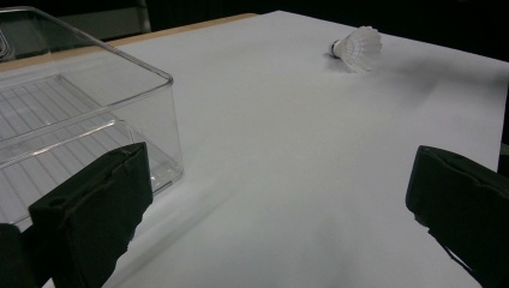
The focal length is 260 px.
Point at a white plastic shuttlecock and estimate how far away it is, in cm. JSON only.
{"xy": [358, 49], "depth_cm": 38.3}
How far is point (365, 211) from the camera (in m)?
0.18
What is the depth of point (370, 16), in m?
0.62
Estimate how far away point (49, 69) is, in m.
0.31
